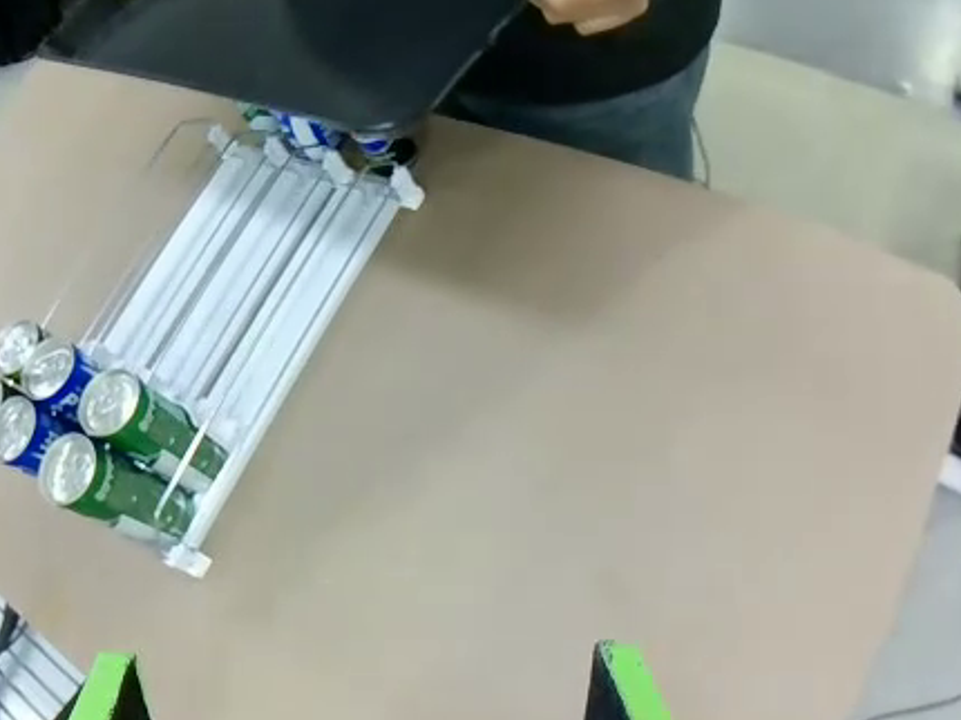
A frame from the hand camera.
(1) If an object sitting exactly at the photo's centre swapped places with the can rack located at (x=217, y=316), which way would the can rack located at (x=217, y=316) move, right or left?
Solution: right
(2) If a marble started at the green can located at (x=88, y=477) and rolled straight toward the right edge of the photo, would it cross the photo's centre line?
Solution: yes
